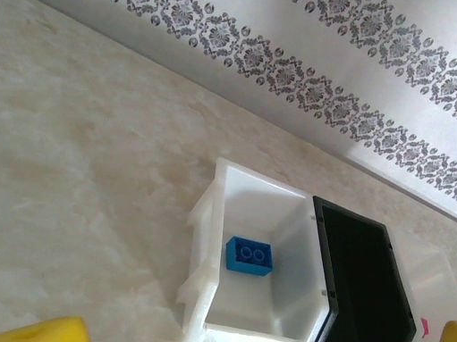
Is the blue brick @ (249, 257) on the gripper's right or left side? Left
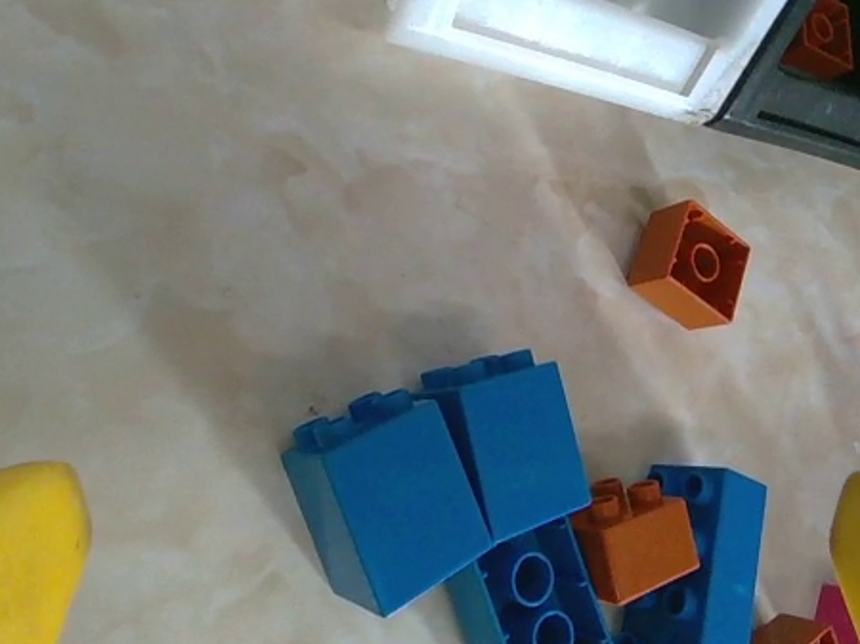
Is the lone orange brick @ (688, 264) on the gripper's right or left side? Right
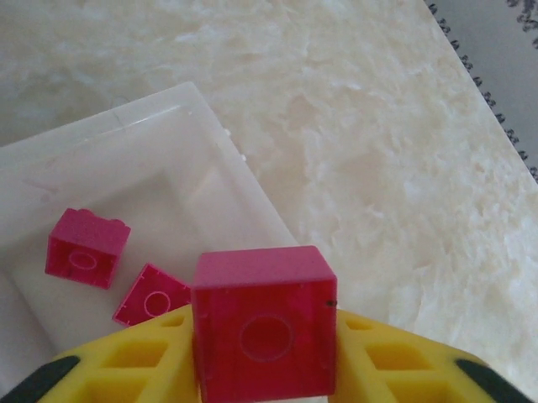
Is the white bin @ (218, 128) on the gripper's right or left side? Left
